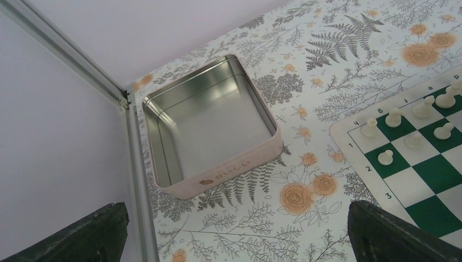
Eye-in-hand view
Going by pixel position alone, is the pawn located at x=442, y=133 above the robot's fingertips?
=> Yes.
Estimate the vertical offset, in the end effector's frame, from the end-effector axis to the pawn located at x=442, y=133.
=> The TCP, moving up or down in the gripper's frame to center on the pawn located at x=442, y=133, needs to go 5.3 centimetres down.
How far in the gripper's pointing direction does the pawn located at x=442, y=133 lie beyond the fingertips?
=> Around 19.0 centimetres forward.
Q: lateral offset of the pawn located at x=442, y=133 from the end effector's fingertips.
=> Roughly 25.4 centimetres to the right for the pawn located at x=442, y=133.
